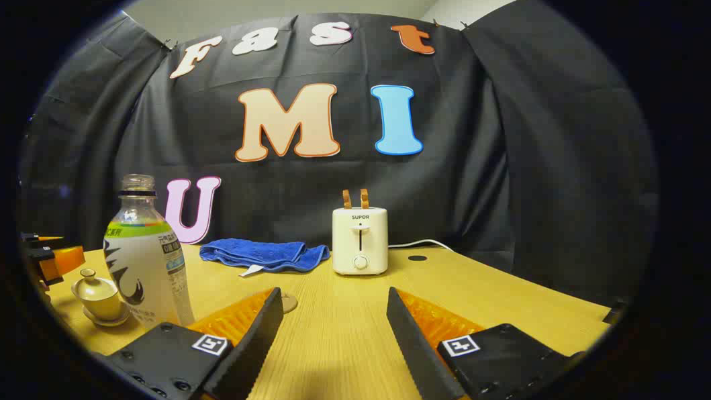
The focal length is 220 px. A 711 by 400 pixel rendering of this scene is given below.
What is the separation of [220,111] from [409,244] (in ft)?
3.080

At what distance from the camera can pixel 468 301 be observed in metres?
0.302

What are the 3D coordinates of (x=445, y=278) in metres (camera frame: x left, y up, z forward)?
(-0.205, -0.198, 0.424)

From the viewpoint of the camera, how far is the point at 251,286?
14.24 inches

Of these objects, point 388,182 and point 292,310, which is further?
point 388,182

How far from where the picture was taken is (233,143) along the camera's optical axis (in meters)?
0.690

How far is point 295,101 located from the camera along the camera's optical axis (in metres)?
0.678

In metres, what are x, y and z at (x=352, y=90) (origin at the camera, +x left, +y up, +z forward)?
(0.003, 0.465, 0.708)

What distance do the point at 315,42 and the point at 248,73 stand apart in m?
0.334

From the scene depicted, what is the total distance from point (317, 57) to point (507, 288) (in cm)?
105.2

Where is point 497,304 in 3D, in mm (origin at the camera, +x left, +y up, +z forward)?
(-250, -201, 267)

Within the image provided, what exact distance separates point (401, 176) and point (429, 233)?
0.845 feet

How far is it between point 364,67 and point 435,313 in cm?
90.9

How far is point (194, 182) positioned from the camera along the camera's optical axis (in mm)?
703

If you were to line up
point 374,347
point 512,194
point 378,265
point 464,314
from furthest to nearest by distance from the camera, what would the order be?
point 512,194, point 378,265, point 464,314, point 374,347

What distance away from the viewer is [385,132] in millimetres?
728

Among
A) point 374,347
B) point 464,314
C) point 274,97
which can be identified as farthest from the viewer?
point 274,97

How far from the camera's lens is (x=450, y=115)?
73.7cm

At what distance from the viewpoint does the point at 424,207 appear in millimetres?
748

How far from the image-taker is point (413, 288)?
38.8cm

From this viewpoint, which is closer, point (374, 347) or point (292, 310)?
point (374, 347)

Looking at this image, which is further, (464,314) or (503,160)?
(503,160)

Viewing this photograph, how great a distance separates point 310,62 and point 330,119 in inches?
12.87
